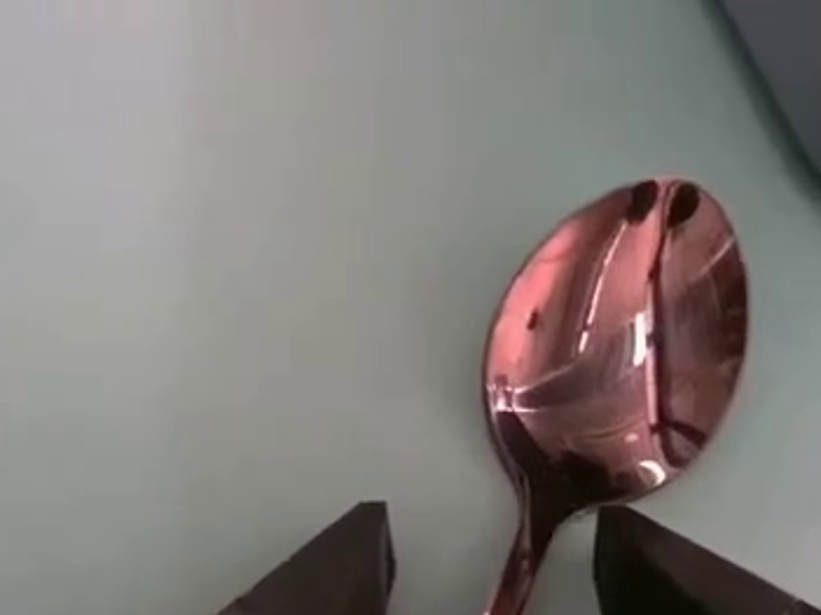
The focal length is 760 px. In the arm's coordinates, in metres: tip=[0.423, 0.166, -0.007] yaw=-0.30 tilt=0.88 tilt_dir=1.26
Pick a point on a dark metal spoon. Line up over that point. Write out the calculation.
Dark metal spoon: pixel (613, 340)
Spot straight below the gripper: (507, 542)
Offset right in the image ≈ 0.016 m
Offset up in the image ≈ 0.027 m
Image right, in the arm's axes = (cos(yaw), sin(yaw)) = (cos(-0.30), sin(-0.30)) = (0.955, -0.296)
Image up, in the arm's axes = (-sin(yaw), cos(yaw)) = (0.296, 0.955)
Move = offset right × image right + offset up × image up = 0.016 × (0.955, -0.296) + 0.027 × (0.296, 0.955) = (0.023, 0.021) m
New position = tip + move = (0.423, 0.166) + (0.023, 0.021) = (0.446, 0.187) m
Length of the move = √(0.023² + 0.021²) = 0.031 m
Lined up to begin with (within 0.02 m)? 0.031 ≥ 0.02, so no
